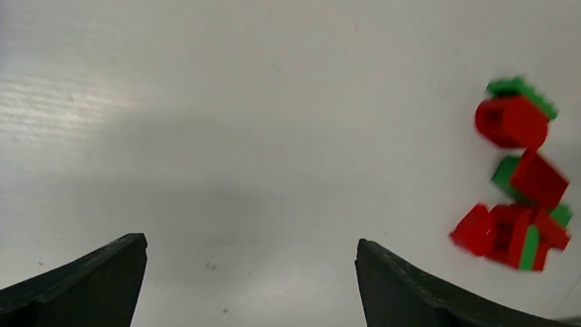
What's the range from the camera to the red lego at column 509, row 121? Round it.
around 14 inches

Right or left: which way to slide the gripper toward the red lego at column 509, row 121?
right

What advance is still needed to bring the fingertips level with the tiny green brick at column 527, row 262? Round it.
around 5 inches

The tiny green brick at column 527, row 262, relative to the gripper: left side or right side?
right

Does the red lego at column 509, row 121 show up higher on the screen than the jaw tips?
yes

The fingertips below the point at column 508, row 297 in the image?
no

